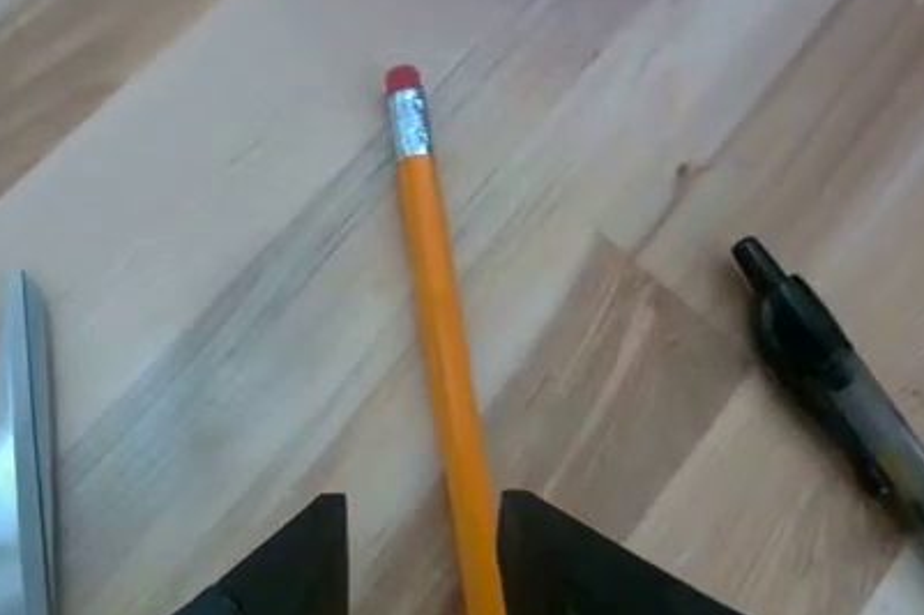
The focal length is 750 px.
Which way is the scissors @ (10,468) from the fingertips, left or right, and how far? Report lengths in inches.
2.7 inches left
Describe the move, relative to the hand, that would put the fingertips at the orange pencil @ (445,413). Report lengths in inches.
0.2 inches right, 0.3 inches up, 1.1 inches forward
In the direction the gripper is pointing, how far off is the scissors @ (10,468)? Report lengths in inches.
~0.6 inches
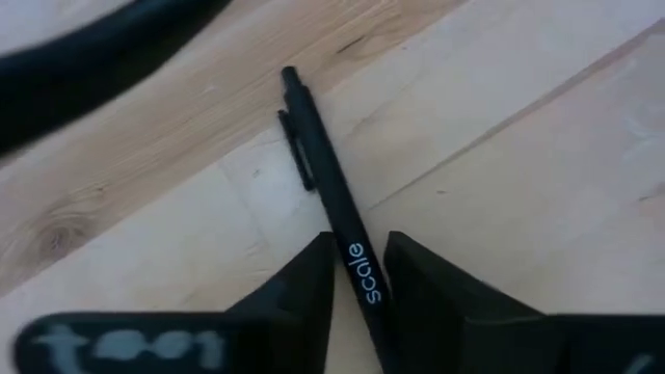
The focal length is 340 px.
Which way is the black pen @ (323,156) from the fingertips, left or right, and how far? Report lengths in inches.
0.5 inches left
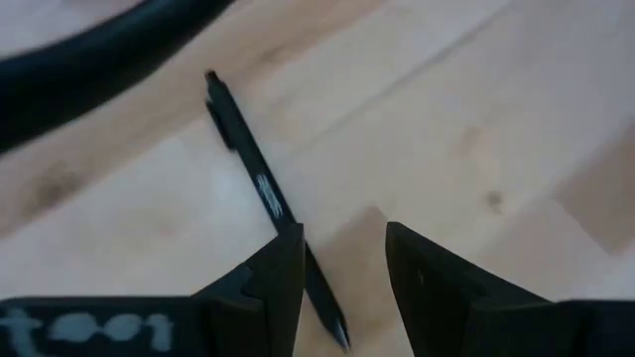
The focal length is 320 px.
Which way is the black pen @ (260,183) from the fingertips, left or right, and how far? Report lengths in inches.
1.5 inches left
